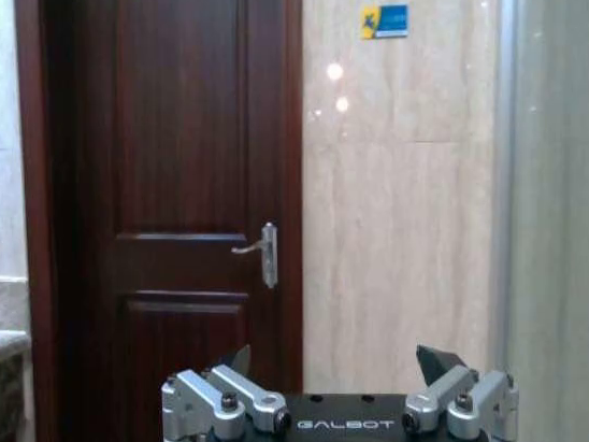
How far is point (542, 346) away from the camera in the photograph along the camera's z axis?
79.6 centimetres

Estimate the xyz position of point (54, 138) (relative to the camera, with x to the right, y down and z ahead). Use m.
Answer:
(-0.707, -0.182, 1.077)

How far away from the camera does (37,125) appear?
1048 millimetres

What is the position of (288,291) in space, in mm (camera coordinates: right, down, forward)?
(-15, 146, 954)

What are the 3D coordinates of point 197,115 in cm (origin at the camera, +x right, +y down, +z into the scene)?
(-29.8, -24.3, 110.4)

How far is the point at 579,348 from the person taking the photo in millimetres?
608

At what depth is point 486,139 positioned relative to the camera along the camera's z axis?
0.889m

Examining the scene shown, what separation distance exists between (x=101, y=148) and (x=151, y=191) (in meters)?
0.190

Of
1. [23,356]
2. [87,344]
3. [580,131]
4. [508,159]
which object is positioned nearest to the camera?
[580,131]

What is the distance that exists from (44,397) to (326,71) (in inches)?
42.96

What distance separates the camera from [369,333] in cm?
94.2

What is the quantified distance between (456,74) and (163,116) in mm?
858

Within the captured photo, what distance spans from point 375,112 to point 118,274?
883 mm

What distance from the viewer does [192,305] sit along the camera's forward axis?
44.12 inches

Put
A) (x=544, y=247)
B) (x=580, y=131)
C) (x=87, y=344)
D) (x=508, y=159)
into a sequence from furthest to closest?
(x=87, y=344)
(x=508, y=159)
(x=544, y=247)
(x=580, y=131)

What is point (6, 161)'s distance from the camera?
43.01 inches

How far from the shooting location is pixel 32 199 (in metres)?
1.055

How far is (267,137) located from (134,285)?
557 millimetres

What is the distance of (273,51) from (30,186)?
30.04 inches

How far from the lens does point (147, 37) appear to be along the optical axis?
44.07 inches

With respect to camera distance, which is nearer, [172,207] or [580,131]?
[580,131]

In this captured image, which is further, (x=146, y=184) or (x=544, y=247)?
(x=146, y=184)
